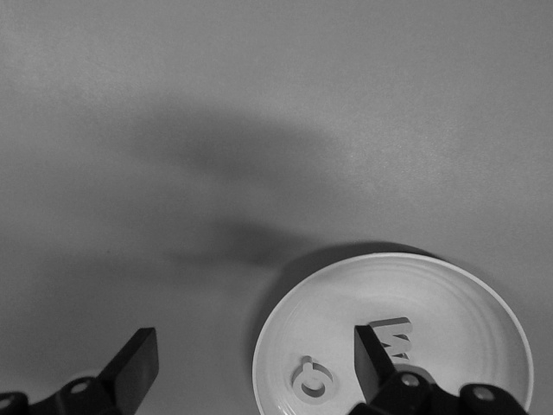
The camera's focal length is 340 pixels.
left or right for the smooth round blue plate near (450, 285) right
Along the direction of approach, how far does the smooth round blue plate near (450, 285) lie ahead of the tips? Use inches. 2.9 in
